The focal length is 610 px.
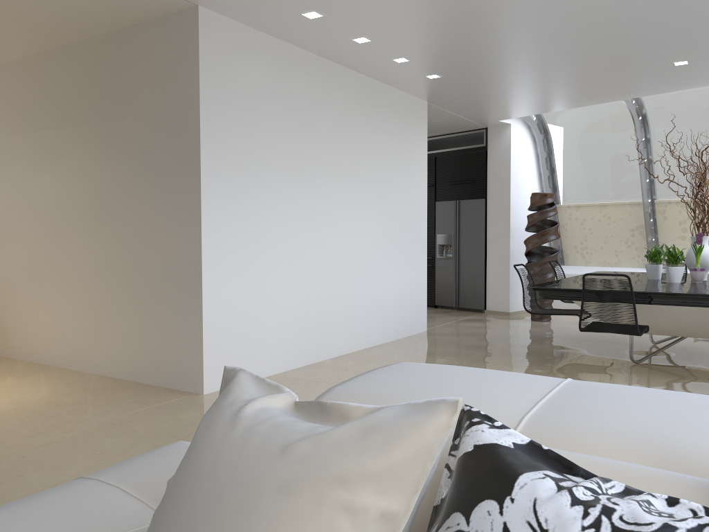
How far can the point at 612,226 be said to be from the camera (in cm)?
944

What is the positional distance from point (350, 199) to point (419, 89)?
5.72 feet

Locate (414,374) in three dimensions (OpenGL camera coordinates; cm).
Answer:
(14, -26, -147)

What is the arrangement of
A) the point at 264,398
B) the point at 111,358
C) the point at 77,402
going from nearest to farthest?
the point at 264,398
the point at 77,402
the point at 111,358

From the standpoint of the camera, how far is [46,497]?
1.64 m

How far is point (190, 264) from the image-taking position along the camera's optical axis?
4679 mm

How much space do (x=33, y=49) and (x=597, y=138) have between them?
24.7 ft

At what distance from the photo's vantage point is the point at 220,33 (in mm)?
4718

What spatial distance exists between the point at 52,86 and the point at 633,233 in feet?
26.0

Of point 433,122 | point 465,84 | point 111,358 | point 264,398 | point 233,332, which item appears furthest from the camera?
point 433,122

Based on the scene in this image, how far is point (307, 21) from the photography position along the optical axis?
4.86 m

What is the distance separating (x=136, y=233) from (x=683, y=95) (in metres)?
7.14

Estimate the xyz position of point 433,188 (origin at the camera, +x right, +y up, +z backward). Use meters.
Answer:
(1.34, 1.31, -10.36)

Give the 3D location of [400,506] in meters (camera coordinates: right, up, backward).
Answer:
(0.06, -0.31, -0.79)

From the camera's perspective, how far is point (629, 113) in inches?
344

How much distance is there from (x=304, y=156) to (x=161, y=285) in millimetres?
1764

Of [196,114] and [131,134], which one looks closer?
[196,114]

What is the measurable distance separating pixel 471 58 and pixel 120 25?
10.4 ft

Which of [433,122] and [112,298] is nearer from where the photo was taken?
[112,298]

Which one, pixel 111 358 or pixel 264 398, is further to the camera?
pixel 111 358

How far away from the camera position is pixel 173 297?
4794 millimetres

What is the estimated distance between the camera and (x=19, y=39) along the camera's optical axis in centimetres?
528

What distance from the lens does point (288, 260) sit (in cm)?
547
